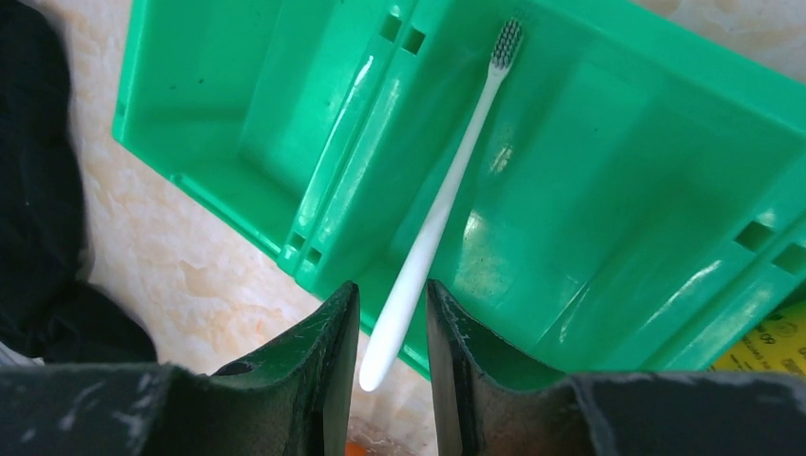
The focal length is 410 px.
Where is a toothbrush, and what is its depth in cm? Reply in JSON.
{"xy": [393, 323], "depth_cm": 19.4}
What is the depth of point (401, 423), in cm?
27.6
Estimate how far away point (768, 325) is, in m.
0.161
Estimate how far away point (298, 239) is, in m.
0.172
